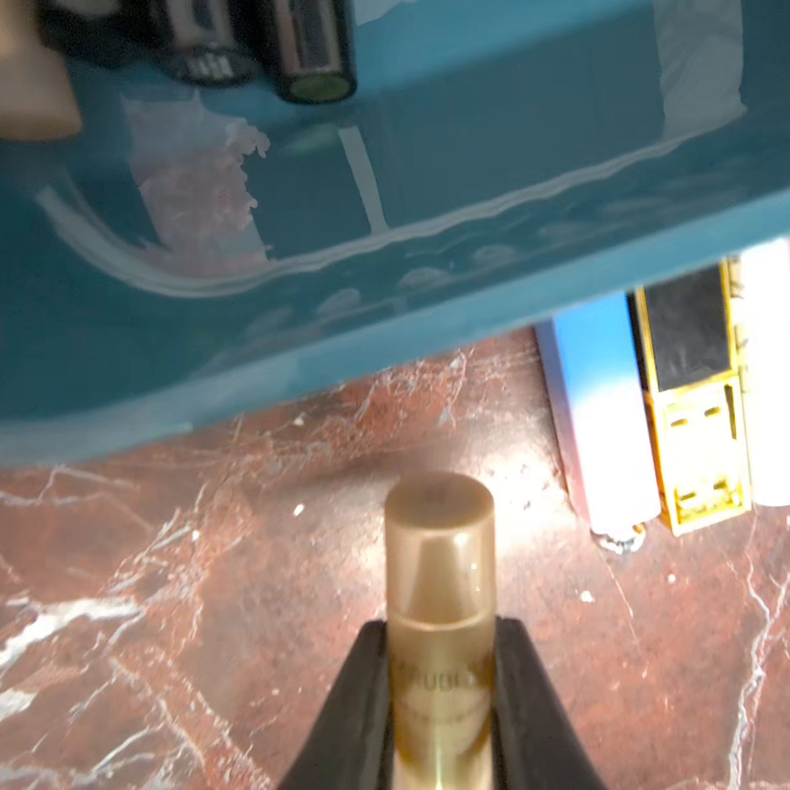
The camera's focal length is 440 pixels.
What is the current distance between the fingertips and the golden-tan lipstick located at (440, 547), in centimetres? Round it. 4 cm
